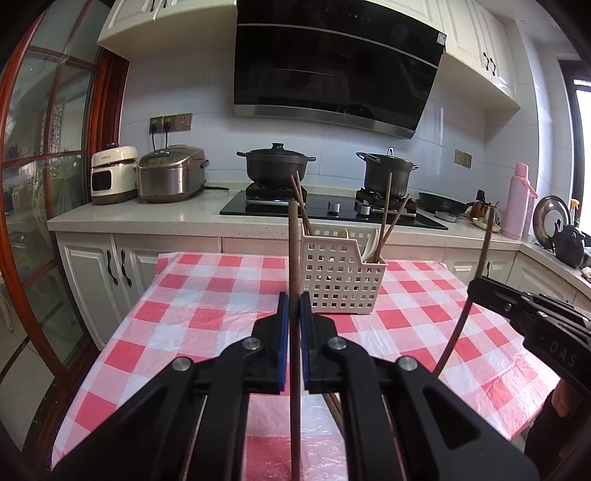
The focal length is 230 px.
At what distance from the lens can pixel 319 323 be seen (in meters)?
0.095

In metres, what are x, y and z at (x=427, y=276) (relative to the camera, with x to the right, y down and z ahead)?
(0.376, 0.093, 0.564)

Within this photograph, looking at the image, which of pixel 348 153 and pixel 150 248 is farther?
pixel 348 153

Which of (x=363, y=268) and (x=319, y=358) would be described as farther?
(x=363, y=268)

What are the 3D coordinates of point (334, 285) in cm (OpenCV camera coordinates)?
(6.8, 7.1, 37.6)

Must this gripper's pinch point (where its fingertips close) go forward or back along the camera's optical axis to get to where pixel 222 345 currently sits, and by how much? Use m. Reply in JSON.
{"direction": "forward", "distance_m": 0.175}

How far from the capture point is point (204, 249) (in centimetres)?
60.4

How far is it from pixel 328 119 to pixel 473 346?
1029 mm

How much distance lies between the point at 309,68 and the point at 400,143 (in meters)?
0.662

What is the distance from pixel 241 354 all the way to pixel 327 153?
1155mm

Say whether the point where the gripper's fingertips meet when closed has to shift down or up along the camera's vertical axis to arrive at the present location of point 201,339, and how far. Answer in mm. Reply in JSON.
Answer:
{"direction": "down", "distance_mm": 114}

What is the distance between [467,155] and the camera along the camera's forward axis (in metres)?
1.131

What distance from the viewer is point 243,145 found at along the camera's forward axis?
1050 mm

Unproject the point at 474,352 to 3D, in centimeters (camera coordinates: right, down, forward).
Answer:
(32.5, 19.6, 28.0)

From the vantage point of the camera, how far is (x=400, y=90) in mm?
802

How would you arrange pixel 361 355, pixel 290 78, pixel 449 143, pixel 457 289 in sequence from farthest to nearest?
pixel 449 143 → pixel 290 78 → pixel 457 289 → pixel 361 355

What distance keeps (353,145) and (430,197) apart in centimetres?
49.3

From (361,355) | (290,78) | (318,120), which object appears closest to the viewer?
(361,355)

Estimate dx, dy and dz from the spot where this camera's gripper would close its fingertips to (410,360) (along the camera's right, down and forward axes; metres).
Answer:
(0.041, 0.006, -0.065)

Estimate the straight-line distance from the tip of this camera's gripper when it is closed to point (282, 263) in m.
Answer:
0.459

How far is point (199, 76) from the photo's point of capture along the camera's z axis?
87.6 centimetres

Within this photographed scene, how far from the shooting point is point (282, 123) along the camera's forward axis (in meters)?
1.024

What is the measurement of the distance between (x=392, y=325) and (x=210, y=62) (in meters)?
1.342

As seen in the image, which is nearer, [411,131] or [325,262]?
[325,262]

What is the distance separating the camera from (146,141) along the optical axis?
0.966 meters

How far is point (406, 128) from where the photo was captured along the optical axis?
961 mm

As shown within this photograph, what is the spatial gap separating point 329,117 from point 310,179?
1.100 feet
